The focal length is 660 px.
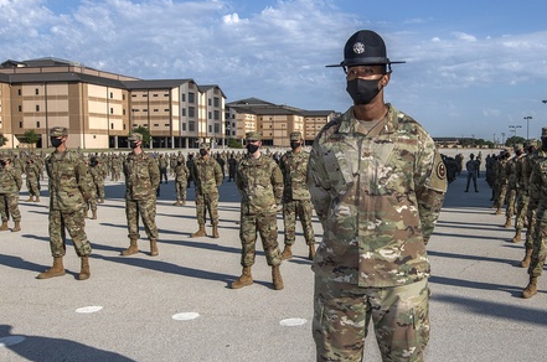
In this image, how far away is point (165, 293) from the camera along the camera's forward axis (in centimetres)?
802

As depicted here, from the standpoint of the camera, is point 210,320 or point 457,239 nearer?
point 210,320

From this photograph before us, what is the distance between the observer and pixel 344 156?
10.2 ft

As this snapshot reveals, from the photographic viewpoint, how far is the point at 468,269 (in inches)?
361

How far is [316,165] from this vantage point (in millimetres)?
3232

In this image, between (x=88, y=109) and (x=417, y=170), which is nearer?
(x=417, y=170)

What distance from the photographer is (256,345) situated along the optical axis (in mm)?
5629

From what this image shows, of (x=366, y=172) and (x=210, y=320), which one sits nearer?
(x=366, y=172)

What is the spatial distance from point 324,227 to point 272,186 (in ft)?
18.0

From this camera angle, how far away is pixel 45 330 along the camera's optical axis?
6.37 meters

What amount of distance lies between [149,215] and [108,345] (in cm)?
549

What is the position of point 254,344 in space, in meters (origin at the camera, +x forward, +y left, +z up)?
(5.67, 0.15, -1.41)

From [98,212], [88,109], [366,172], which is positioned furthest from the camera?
[88,109]

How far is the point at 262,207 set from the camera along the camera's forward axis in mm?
8397

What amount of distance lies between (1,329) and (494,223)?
11730mm

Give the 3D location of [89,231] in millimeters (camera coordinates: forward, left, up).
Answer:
(14966, 3937, -1133)

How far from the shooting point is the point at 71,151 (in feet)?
31.0

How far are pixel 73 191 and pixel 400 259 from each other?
22.3 ft

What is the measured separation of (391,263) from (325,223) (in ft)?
1.25

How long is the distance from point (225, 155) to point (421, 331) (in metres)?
42.0

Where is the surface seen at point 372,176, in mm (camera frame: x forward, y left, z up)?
(3072, -467, 17)

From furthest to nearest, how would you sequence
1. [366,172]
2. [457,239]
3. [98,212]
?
[98,212] > [457,239] > [366,172]

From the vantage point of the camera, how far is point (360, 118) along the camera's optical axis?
322 cm
